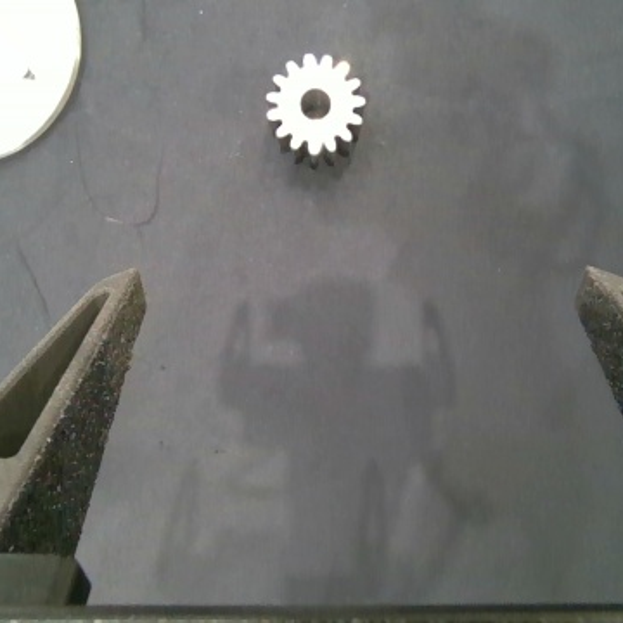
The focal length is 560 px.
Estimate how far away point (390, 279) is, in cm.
31.5
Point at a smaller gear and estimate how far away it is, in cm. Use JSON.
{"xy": [314, 101], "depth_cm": 29.4}
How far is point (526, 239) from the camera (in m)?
0.312
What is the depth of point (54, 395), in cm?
8.9
